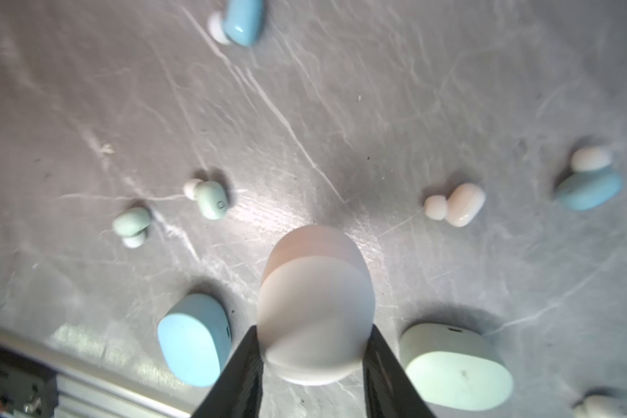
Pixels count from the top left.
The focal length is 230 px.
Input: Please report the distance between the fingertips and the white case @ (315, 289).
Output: 34 mm.
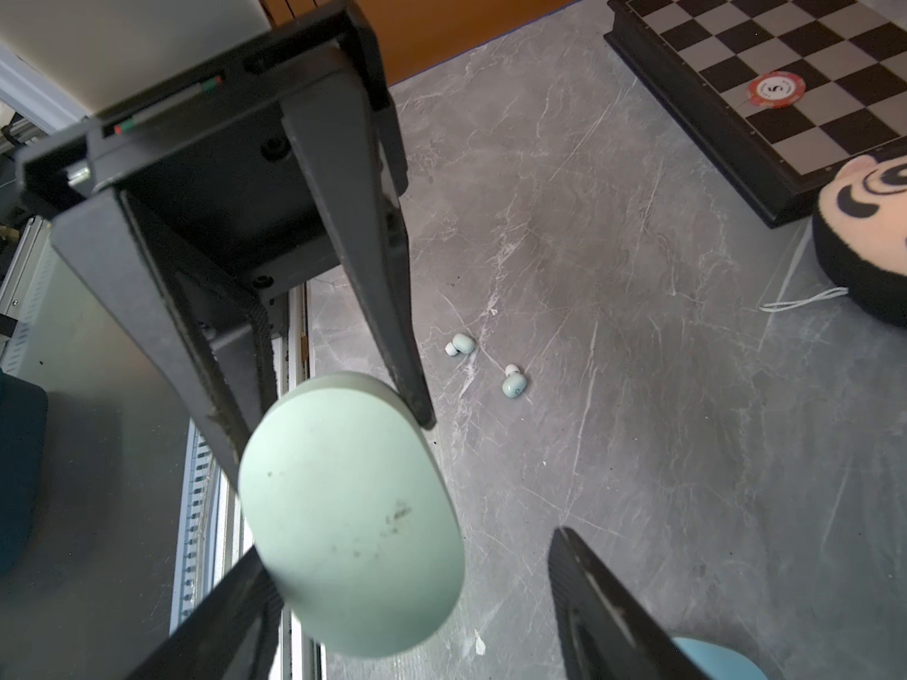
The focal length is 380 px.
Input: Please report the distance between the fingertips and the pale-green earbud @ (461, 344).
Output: 267 mm.
